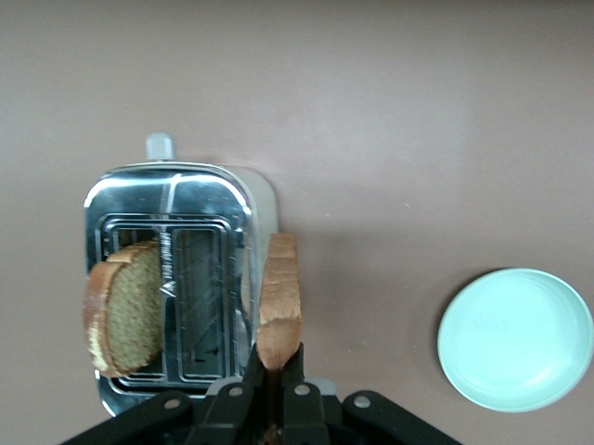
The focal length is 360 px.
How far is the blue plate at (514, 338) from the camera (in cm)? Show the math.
True span ≈ 19.8 cm
Edge pixels: (516, 269), (516, 412)
Apparent span = 412 − 269 = 143 px
Depth = focal length × true span / apparent span = 360 × 19.8 / 143 = 49.8 cm
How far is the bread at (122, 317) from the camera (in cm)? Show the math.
True span ≈ 10.3 cm
Edge pixels: (119, 251), (125, 374)
Apparent span = √((125 − 119)² + (374 − 251)²) = 123 px
Depth = focal length × true span / apparent span = 360 × 10.3 / 123 = 30.1 cm
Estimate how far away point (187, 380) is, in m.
0.326
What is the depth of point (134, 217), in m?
0.306
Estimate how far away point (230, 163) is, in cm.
48.1
